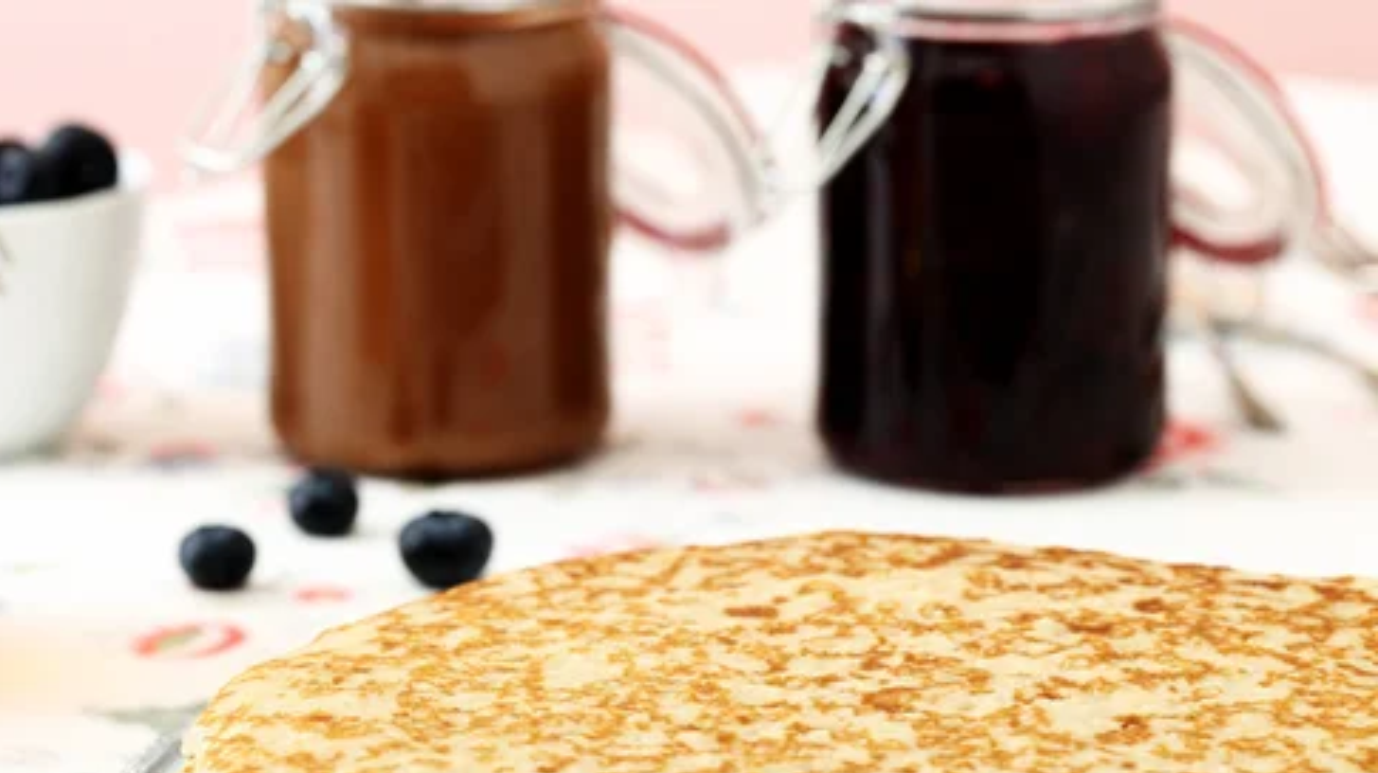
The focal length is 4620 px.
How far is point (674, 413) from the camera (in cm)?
124.0
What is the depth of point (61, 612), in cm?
106.2
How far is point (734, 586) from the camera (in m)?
0.912
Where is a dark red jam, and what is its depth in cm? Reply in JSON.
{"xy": [1001, 265], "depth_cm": 111.9}
